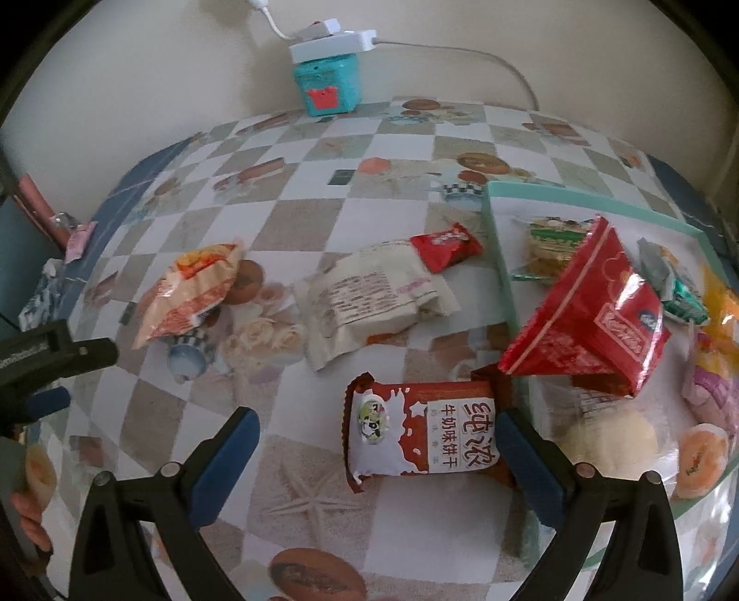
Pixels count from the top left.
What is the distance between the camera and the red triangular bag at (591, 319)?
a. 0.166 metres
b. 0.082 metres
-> b. 0.082 metres
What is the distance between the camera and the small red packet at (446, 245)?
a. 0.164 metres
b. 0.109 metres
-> a. 0.164 metres
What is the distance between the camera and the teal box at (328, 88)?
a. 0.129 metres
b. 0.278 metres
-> b. 0.278 metres
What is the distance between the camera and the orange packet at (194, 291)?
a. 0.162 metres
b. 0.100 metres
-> a. 0.162 metres
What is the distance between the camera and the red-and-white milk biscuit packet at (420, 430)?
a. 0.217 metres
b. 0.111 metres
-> b. 0.111 metres
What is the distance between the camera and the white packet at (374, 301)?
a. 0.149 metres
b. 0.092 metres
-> a. 0.149 metres
